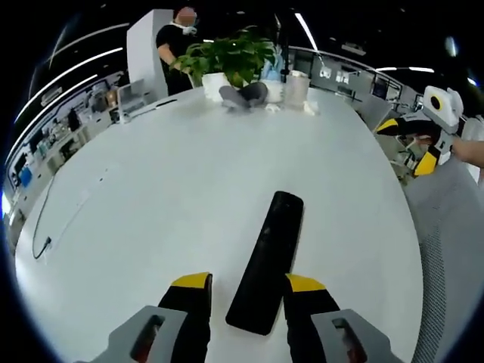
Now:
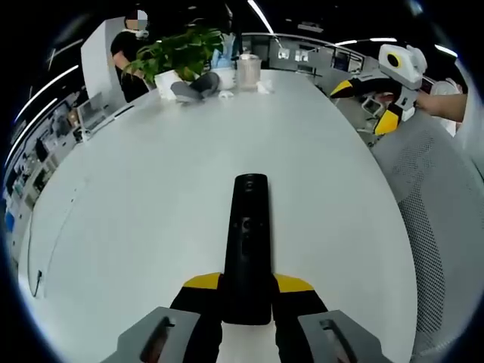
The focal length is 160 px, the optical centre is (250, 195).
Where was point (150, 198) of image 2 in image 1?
[188, 198]
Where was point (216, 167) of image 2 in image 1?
[260, 181]
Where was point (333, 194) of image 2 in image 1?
[365, 229]
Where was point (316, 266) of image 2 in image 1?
[340, 295]
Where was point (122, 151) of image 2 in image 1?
[161, 142]
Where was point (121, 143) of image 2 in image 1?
[161, 134]
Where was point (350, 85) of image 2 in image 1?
[396, 123]
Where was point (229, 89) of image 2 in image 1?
[276, 103]
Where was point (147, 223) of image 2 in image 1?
[182, 223]
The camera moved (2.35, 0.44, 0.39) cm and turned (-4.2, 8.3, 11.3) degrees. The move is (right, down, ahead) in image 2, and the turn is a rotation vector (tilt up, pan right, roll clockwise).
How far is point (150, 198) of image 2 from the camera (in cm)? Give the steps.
Same point in image 1: (188, 198)
Lens distortion: too large to triangulate
Estimated depth: about 17.9 cm
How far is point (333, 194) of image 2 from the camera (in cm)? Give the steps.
Same point in image 1: (365, 229)
Lens distortion: too large to triangulate
Estimated depth: about 18.0 cm
